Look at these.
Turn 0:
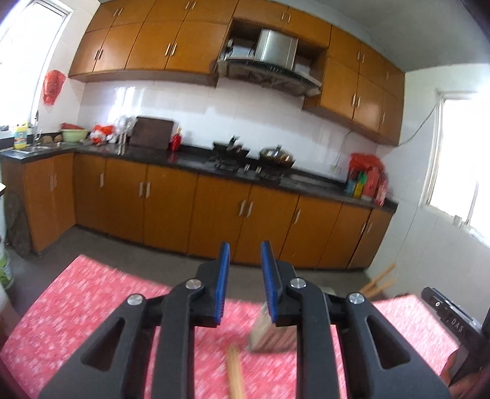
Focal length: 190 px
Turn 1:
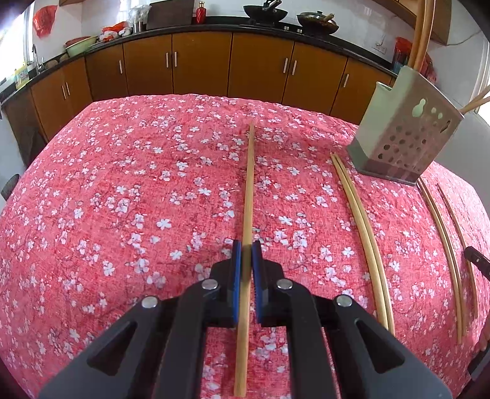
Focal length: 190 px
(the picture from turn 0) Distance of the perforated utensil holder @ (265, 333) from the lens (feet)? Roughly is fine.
1 ft

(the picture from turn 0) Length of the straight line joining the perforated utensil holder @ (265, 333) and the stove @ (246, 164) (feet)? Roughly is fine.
5 ft

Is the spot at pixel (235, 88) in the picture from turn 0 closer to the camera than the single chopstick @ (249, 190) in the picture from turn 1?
no

